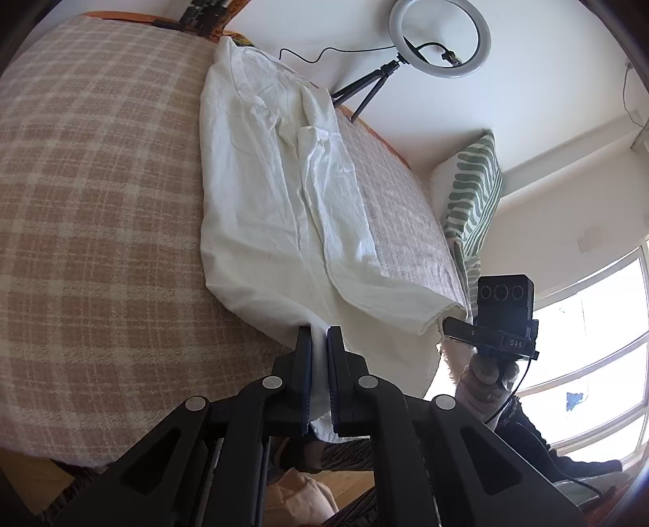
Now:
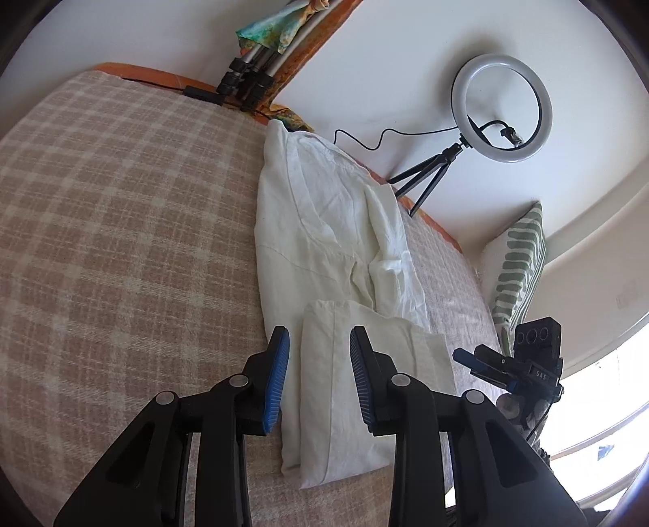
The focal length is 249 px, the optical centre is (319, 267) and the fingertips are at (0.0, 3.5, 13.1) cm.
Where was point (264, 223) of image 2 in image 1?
[208, 90]
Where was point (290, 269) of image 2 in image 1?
[225, 115]
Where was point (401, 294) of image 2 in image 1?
[325, 153]
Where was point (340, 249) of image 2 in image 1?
[267, 108]
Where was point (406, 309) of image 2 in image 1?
[332, 168]
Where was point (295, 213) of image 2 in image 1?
[233, 87]
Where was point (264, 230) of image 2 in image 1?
[207, 93]
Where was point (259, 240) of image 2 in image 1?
[203, 99]
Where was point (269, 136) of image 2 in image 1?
[219, 46]
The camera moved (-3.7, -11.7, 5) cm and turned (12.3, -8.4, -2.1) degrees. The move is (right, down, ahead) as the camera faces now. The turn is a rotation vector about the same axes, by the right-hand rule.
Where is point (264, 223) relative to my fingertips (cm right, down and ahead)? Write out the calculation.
Same point in image 1: (208, 90)
Lens distortion: too large to triangulate
Depth ≈ 21.4 cm
Right of the camera ≈ -4.9 cm
Down from the camera ≈ -3.8 cm
Offset = (right, down, depth) - fingertips = (-4.9, -3.8, 21.4) - (0.0, 3.5, 13.1) = (-4.9, -7.3, 8.3) cm
Is that point where the fingertips would close? no
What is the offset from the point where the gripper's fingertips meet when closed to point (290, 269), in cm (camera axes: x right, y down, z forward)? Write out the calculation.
Same point in image 1: (225, 115)
Lens distortion: too large to triangulate
Depth ≈ 20.7 cm
Right of the camera = (x - centre x) × depth / focal length = (290 - 319) × 20.7 / 249 = -2.4 cm
Down from the camera = (y - centre y) × depth / focal length = (269 - 267) × 20.7 / 249 = 0.2 cm
Offset = (right, down, depth) - fingertips = (-2.4, 0.2, 20.7) - (0.0, 3.5, 13.1) = (-2.4, -3.3, 7.6) cm
Is that point where the fingertips would close? no
